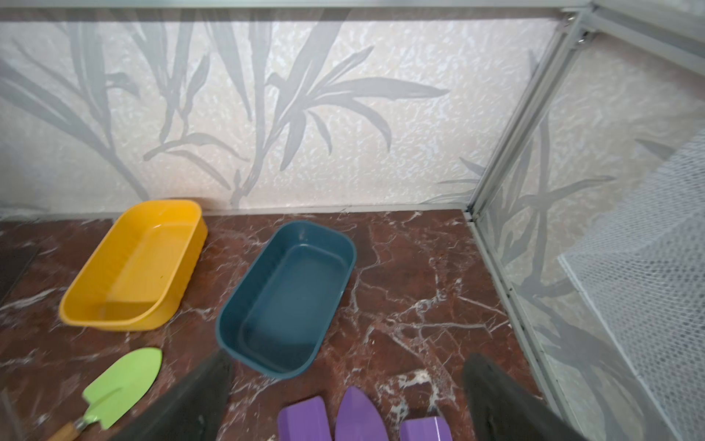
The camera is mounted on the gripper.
1. Would you say the small purple plastic shovel near x=358, y=425 sits to the left of the claw?
No
2. Gripper should close in on the purple-bladed shovel near x=302, y=420. Down or up in the image?
Down
3. Should the robot shift its gripper right or left to make more space between the gripper and the purple-bladed shovel near x=302, y=420?
Right
4. Would moving the gripper ahead by 29 cm leave its fingertips short of the small purple plastic shovel near x=358, y=425?
No
5. which way vertically in the image should the gripper go to move toward the small purple plastic shovel near x=358, y=425, down or up?
Down
